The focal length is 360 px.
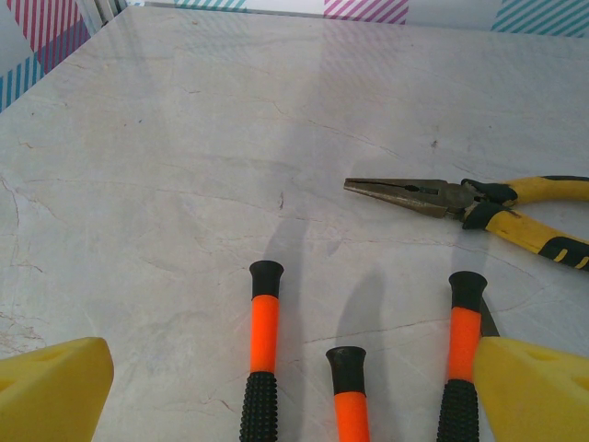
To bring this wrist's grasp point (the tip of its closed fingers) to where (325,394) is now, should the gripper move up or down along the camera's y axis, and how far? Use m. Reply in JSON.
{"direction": "down", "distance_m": 0.033}

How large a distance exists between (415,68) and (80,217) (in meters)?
0.278

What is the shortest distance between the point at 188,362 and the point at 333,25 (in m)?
0.343

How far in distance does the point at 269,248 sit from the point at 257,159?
0.229 feet

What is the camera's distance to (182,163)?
0.754 feet

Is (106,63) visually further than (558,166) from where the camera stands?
Yes

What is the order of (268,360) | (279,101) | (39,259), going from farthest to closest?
(279,101)
(39,259)
(268,360)

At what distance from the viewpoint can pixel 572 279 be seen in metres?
0.175

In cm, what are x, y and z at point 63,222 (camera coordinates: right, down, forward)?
(-12.5, 0.0, 19.9)

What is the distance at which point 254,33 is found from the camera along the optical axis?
35.0cm

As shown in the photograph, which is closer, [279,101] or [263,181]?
[263,181]

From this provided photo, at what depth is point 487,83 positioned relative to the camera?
29.0cm

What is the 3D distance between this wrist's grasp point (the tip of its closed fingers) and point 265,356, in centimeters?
5.4

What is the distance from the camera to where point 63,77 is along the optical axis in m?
0.299

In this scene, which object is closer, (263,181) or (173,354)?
(173,354)

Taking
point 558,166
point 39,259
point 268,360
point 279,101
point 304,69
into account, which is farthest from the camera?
point 304,69

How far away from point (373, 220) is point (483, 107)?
0.487ft

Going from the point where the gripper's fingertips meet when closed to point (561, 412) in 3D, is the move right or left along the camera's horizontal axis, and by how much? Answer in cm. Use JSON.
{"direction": "right", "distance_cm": 4.9}

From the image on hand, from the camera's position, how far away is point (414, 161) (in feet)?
0.755

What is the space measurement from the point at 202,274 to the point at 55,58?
13.44 inches

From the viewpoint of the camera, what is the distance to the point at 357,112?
264 mm

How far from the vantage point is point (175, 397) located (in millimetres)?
142

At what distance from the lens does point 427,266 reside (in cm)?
18.0

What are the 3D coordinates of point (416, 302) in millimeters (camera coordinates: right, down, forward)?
(59, 37, 167)

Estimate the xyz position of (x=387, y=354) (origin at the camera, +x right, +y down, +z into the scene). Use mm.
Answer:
(42, 56, 152)

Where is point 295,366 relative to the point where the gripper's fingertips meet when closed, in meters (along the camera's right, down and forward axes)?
(0.002, 0.024, 0.057)

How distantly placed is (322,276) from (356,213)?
46mm
